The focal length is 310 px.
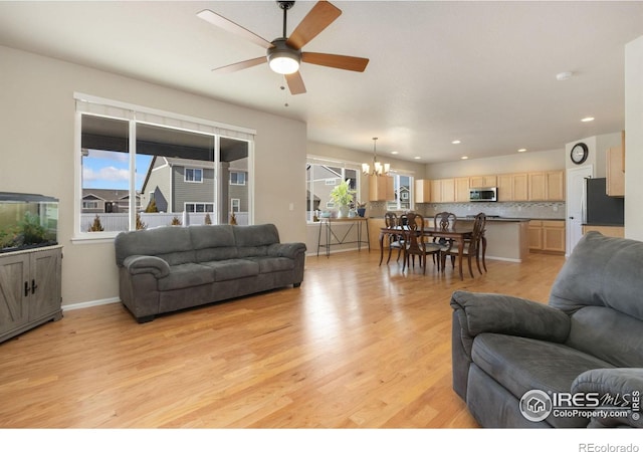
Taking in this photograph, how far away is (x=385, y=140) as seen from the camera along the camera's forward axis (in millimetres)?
6973

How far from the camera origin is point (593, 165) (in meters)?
6.47

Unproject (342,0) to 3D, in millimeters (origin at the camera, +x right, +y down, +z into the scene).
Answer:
(156, -1709, 2314)

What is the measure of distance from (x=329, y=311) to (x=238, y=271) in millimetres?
1181

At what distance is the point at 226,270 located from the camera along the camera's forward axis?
354cm

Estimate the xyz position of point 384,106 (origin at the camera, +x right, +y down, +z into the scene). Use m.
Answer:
(0.98, -1.85, 4.75)

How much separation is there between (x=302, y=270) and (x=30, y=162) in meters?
3.26

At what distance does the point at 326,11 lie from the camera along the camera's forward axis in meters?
1.87

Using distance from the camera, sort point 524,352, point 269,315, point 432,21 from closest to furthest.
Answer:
1. point 524,352
2. point 432,21
3. point 269,315

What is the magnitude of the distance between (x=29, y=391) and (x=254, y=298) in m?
2.15

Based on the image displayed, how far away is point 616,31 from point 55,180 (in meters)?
5.68

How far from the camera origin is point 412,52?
3080 mm

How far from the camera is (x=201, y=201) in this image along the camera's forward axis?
4574 mm

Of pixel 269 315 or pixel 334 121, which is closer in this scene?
pixel 269 315

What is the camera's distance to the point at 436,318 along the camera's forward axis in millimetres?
3076

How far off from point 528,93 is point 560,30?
168 centimetres

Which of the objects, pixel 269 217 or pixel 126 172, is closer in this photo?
pixel 126 172

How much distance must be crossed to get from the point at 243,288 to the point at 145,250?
122cm

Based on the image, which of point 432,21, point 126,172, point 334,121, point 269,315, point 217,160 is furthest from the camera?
point 334,121

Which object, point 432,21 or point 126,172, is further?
point 126,172

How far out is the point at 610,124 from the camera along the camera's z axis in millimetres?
5594

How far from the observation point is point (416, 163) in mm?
10188

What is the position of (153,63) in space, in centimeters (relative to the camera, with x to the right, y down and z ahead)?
(-185, -178, 336)
